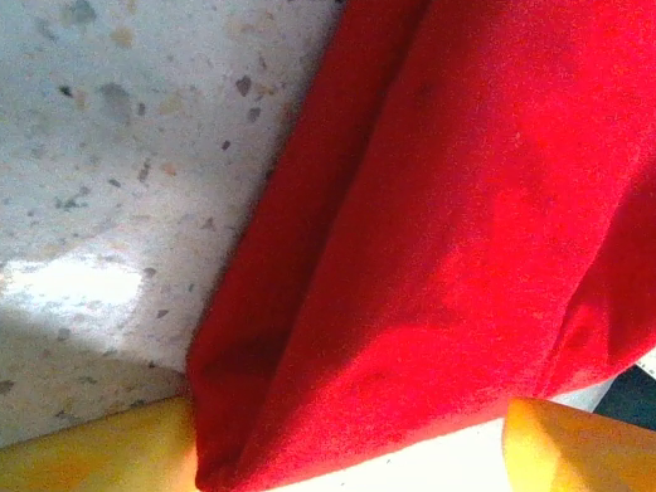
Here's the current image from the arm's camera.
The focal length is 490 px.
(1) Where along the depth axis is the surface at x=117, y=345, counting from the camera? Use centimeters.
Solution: 7.5 centimeters
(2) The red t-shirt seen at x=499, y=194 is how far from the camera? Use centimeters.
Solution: 10.6 centimeters
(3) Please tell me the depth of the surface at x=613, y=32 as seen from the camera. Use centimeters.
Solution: 10.2 centimeters
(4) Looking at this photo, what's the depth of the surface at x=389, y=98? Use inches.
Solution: 3.1 inches
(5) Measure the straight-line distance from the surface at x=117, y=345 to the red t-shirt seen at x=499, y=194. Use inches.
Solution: 3.2 inches
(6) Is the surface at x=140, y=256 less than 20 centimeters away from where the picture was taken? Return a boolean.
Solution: true
